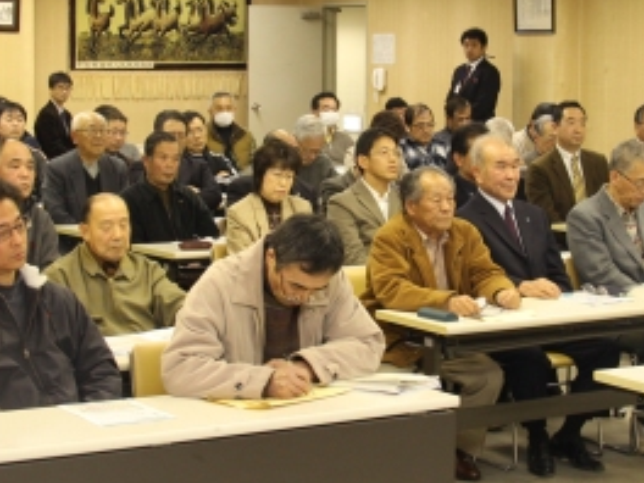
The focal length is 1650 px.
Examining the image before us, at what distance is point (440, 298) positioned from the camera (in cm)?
644

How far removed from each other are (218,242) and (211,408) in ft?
12.8

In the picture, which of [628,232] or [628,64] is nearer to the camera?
[628,232]

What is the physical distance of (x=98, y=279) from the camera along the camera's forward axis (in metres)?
6.08

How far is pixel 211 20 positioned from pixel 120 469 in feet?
47.3

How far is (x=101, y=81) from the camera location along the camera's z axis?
17778 mm

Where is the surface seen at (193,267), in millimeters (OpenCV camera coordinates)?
(-648, 130, 8404)

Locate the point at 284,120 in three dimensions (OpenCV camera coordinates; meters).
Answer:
(-0.42, -1.34, 18.44)

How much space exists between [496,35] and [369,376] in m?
10.8

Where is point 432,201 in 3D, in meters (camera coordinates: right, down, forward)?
(0.44, -0.16, 6.60)

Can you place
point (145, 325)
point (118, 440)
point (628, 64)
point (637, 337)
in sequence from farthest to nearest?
point (628, 64) → point (637, 337) → point (145, 325) → point (118, 440)

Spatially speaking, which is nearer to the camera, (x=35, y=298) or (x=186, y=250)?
(x=35, y=298)

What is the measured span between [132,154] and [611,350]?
583 centimetres

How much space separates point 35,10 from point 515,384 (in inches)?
455

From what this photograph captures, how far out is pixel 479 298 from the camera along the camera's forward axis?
261 inches

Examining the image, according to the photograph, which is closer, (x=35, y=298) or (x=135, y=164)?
(x=35, y=298)

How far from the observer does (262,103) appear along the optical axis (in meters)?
18.1

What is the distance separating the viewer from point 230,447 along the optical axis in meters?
4.48

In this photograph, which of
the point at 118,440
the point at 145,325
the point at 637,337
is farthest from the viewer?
the point at 637,337

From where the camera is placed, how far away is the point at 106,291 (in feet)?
20.0

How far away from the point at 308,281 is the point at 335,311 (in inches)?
11.3

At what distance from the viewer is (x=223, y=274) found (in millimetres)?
4967

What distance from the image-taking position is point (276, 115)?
18284mm
